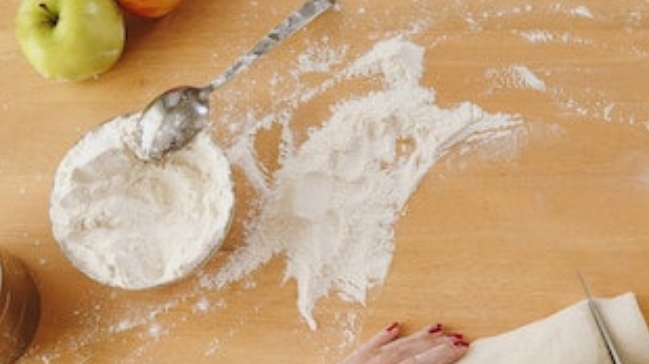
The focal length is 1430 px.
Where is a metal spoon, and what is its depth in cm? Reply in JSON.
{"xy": [195, 101], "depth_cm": 98.9}
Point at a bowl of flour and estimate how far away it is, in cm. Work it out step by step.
Pixel: (141, 208)
Endpoints: (49, 210), (233, 208)
Apparent span = √((233 - 49)² + (210 - 208)²) = 184 px
Actual span ≈ 12.8 cm
Distance from the camera = focal length × actual span / apparent span = 1430 × 12.8 / 184 = 99.5 cm
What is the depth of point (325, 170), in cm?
102.0
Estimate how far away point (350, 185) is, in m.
1.018
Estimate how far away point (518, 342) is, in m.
0.976
